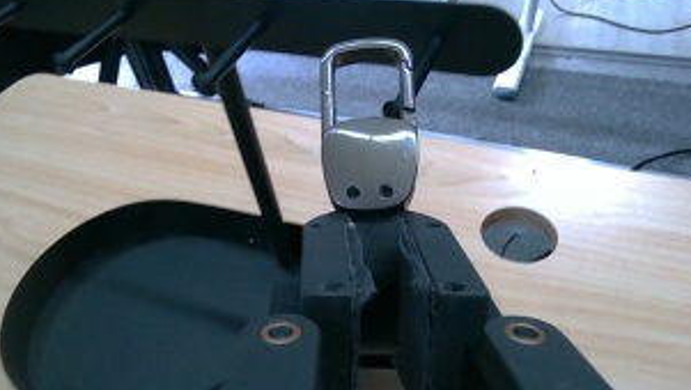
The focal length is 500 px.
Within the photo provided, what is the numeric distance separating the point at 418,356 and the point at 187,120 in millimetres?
429

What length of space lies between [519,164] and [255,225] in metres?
0.205

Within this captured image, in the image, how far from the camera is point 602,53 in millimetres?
1630

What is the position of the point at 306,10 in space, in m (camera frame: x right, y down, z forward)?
(-0.014, -0.063, 0.175)

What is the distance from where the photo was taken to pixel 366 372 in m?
0.092

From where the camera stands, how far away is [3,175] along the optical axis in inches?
16.99

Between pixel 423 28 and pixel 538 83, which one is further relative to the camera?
pixel 538 83

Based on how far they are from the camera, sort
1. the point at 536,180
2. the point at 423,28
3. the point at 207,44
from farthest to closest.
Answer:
the point at 536,180, the point at 207,44, the point at 423,28

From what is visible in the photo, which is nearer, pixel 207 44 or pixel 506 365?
pixel 506 365

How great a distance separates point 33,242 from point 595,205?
0.414 metres

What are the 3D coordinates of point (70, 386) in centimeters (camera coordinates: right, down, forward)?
(-16.3, 11.3, 28.2)

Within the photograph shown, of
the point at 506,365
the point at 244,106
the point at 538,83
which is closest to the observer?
the point at 506,365

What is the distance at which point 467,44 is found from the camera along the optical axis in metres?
0.162

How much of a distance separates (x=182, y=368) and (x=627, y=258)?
0.931ft

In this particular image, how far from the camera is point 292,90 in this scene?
1.629 m

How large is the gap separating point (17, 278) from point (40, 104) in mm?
237

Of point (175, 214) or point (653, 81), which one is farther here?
point (653, 81)

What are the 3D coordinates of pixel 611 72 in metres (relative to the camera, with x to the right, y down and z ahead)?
(0.807, -0.371, 1.557)

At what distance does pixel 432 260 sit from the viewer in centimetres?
8.6

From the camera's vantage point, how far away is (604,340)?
280 millimetres

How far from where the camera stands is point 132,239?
0.353 meters

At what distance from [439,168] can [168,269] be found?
21.4 centimetres

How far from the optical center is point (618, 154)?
4.299 feet
